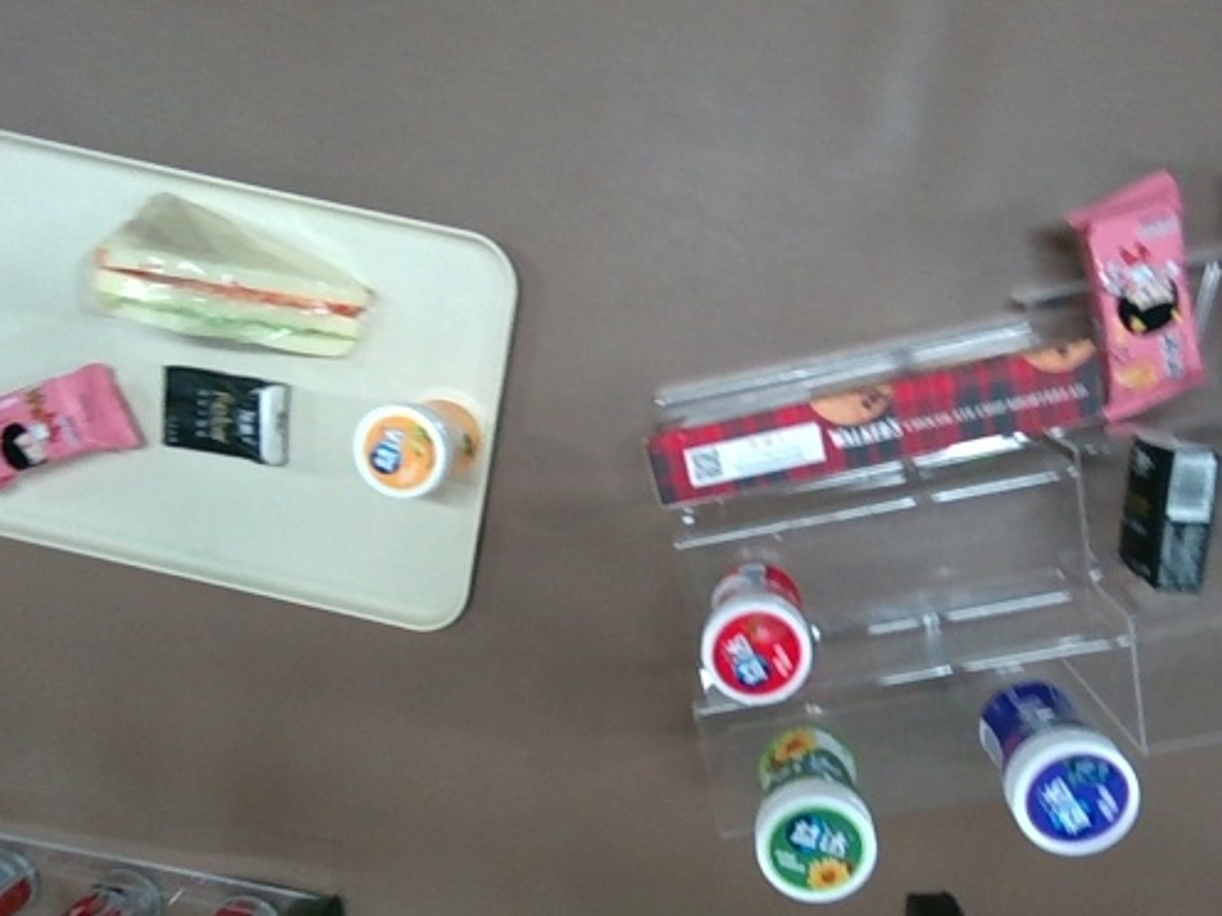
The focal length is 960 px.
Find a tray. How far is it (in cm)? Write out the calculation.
Position in the image: (297, 532)
Edge pixels: (161, 572), (245, 186)
Apparent size = sqrt((245 - 161)^2 + (572 - 186)^2) = 395 px
Physical size: about 27.1 cm
Distance = focal length * physical size / apparent size = 960 * 27.1 / 395 = 65.9 cm
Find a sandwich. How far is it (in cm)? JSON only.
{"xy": [181, 267], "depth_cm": 56.8}
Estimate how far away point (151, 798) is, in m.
0.720
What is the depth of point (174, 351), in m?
0.635
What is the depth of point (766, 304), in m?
0.602
